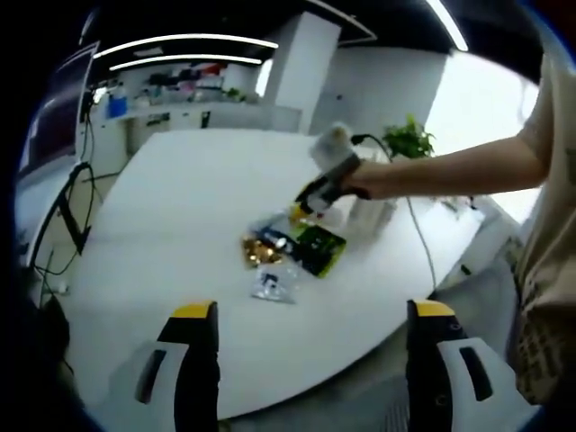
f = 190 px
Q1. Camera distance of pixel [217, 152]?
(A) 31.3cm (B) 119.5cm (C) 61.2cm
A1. C

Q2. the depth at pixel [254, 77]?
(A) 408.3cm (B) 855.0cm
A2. A

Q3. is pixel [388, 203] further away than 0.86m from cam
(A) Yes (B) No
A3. B

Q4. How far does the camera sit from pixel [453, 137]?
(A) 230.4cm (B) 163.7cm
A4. B

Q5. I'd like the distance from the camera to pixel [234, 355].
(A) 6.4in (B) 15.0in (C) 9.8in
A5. A

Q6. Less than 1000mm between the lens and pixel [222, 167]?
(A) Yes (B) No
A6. A

